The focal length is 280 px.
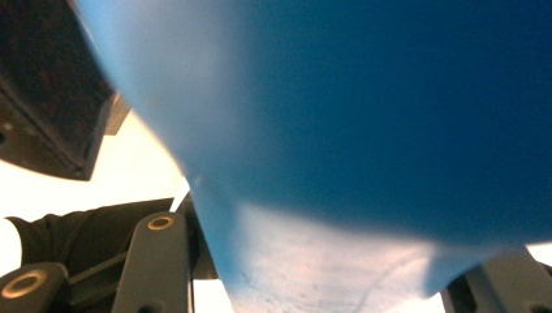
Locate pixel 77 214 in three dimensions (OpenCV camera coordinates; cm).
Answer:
(-30.1, 8.9, 42.7)

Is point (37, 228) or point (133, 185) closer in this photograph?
point (37, 228)

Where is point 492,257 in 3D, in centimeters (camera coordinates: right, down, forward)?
(4.9, 2.3, 6.3)

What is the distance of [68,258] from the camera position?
0.367 metres

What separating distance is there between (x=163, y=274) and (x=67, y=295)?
0.023 meters

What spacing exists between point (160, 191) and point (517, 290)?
3.951 ft

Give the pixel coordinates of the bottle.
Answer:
(365, 131)

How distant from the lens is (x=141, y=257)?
65 millimetres

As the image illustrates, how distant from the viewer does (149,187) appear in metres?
1.152

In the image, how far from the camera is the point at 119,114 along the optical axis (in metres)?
1.449

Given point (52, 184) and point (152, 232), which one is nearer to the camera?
point (152, 232)

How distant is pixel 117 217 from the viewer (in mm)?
429

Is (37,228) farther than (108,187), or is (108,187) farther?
(108,187)

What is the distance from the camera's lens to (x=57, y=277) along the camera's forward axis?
0.207 feet

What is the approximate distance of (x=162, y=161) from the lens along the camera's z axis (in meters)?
1.245

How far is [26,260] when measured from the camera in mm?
345

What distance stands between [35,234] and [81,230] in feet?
0.167
